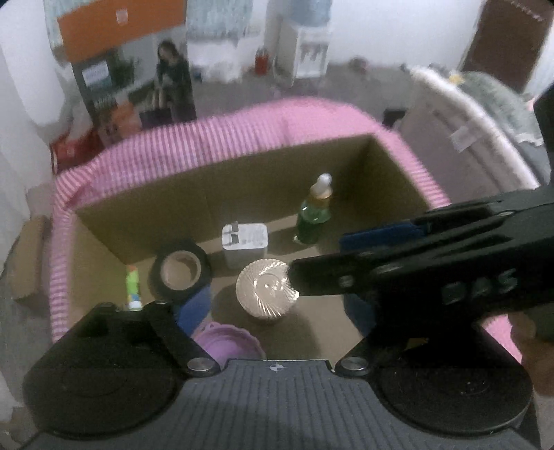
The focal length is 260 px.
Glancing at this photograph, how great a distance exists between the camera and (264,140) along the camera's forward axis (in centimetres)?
38.3

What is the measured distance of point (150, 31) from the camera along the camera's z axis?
613mm

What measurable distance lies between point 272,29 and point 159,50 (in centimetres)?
94.3

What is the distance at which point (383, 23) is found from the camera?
138.9 centimetres

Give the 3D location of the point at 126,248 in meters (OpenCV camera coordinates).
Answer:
(-0.163, 0.021, 0.245)

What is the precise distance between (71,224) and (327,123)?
0.406 m

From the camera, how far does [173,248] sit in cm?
27.2

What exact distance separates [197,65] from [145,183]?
1.535 m

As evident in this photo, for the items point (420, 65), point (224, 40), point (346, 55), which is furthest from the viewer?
point (420, 65)

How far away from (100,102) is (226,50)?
3.102ft

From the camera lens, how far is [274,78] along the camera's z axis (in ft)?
4.618

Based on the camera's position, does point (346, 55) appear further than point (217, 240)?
Yes

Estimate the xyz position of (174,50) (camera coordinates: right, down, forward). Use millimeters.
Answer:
(-381, -654, 726)

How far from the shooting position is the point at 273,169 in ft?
0.816

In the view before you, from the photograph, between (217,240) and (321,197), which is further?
(217,240)

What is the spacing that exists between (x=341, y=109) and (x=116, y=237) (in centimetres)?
44.4

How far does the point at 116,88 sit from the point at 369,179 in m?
0.940

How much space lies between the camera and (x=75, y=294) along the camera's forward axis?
0.144 metres

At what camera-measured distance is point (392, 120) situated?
2.276 ft

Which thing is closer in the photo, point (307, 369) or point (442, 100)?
point (307, 369)

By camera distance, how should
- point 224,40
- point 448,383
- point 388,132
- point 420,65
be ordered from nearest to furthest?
point 448,383, point 388,132, point 224,40, point 420,65

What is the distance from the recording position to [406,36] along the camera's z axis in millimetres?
1525

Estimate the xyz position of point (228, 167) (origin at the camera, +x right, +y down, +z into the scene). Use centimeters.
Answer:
(-4.5, -5.6, 22.5)
